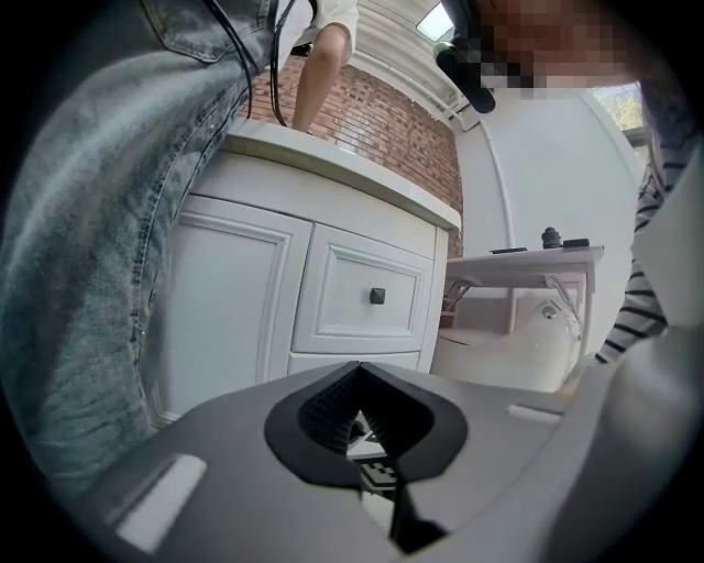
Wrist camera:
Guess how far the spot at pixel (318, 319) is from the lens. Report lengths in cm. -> 27.7 centimetres
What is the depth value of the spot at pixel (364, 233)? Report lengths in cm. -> 30.7 centimetres
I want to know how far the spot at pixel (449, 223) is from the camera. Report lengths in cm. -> 36.4 centimetres
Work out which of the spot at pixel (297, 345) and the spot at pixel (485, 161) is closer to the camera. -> the spot at pixel (297, 345)
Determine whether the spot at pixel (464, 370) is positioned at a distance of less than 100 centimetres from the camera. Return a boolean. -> true
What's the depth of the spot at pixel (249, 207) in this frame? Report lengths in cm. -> 22.8 centimetres
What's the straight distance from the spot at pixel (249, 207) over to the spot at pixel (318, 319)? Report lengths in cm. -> 21.9 centimetres
